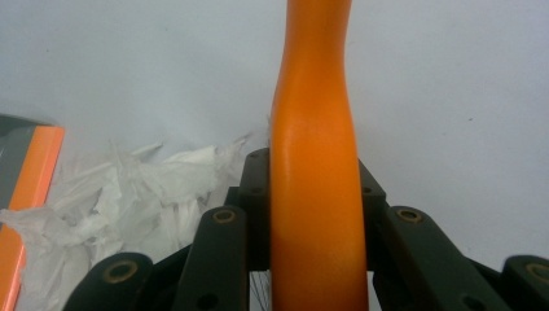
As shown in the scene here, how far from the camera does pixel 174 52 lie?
193mm

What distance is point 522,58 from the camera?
155 millimetres

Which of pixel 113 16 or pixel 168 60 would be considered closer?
pixel 168 60

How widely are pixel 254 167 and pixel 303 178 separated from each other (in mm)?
26

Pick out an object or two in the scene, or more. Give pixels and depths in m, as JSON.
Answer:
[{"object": "orange brush handle", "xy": [313, 188], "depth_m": 0.072}]

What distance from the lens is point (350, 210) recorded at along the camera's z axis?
7.2cm

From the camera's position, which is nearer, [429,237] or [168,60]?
[429,237]

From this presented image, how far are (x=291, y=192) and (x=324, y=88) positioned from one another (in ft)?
0.104

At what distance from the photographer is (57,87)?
0.198 metres

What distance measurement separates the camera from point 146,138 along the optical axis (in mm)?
175

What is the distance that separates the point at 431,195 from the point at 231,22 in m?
0.165

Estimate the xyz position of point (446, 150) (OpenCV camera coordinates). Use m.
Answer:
(0.090, -0.002, 0.146)

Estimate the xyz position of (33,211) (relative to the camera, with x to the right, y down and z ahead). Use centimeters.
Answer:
(-13.4, 3.1, 15.5)

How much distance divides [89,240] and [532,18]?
271 millimetres

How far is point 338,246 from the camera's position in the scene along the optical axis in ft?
0.223

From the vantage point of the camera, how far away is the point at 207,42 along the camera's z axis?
19.2cm

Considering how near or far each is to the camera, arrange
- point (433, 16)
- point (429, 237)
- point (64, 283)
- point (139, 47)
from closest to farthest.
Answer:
point (429, 237) < point (64, 283) < point (433, 16) < point (139, 47)

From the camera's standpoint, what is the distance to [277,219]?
0.073 meters
